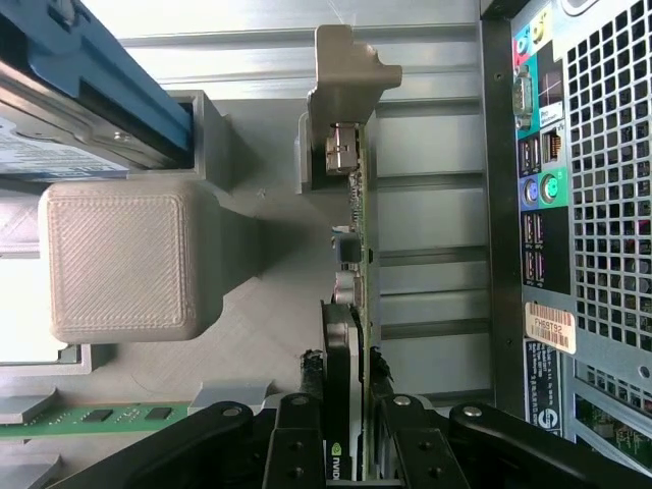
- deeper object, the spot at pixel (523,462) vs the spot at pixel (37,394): the spot at pixel (37,394)
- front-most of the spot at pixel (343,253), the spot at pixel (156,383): the spot at pixel (343,253)
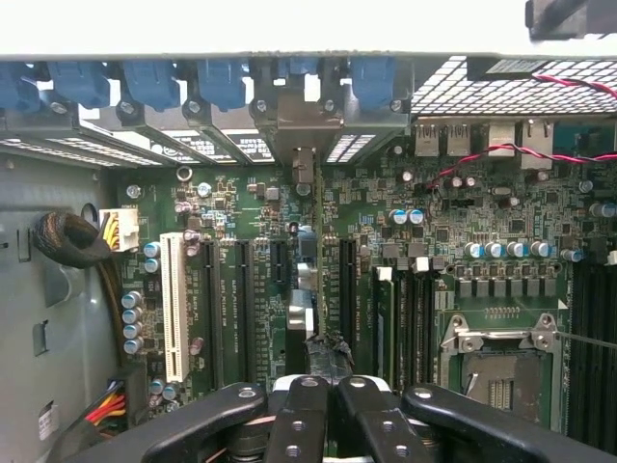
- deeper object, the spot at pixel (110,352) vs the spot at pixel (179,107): the spot at pixel (110,352)
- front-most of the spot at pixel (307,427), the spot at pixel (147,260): the spot at pixel (307,427)
